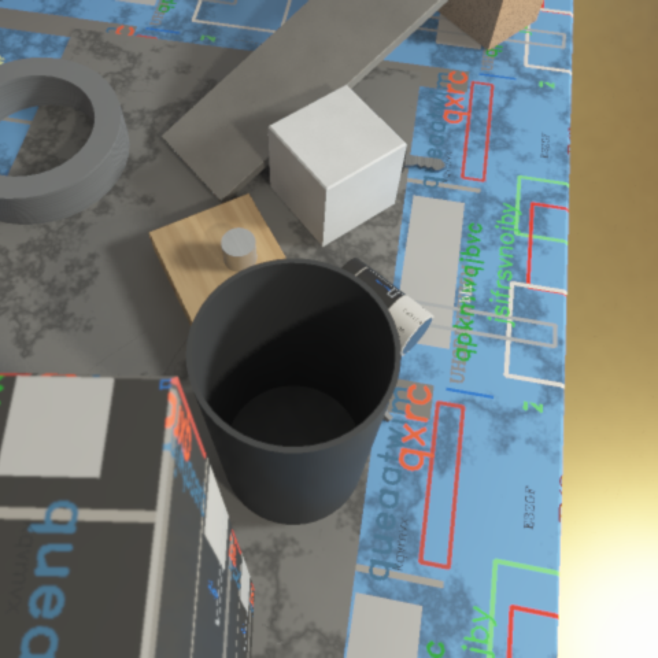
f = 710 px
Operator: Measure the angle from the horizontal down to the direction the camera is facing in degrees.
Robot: about 63 deg
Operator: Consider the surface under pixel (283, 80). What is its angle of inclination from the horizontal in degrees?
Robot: about 19 deg
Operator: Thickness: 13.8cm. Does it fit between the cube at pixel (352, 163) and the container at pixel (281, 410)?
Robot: no
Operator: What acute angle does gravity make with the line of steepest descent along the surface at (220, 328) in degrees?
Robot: about 1 deg
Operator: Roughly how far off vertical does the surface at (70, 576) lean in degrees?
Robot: about 90 deg
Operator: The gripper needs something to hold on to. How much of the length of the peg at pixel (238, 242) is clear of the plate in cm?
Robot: about 1.5cm
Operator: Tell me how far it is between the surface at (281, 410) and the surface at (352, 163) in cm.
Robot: about 12.8cm
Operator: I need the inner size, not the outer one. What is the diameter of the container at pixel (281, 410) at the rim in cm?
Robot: about 6.8cm
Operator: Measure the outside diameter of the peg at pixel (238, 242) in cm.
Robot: about 1.7cm
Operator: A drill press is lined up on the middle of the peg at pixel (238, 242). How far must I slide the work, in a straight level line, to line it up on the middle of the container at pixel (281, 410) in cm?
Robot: about 10.5cm
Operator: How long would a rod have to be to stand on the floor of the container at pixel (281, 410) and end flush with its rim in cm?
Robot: about 10.9cm
